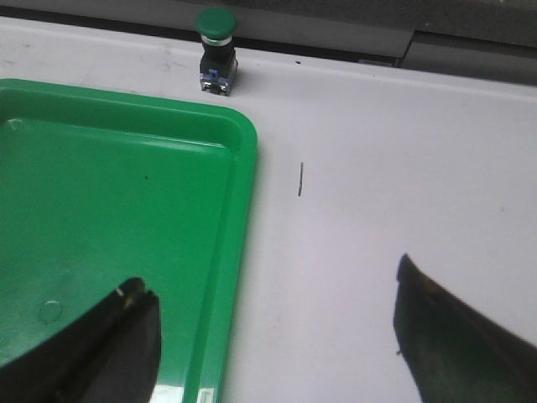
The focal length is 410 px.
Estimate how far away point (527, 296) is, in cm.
34.0
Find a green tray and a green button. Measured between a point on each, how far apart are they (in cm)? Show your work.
Green tray: pixel (123, 185), depth: about 36.3 cm
Green button: pixel (215, 23), depth: about 37.7 cm
Offset in the image plane: about 16.7 cm
Depth offset = 37.7 - 36.3 = 1.4 cm
Total distance = sqrt(offset in the image plane^2 + depth offset^2) = sqrt(16.7^2 + 1.4^2) = 16.8 cm
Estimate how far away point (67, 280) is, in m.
0.32
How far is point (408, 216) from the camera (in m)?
0.37
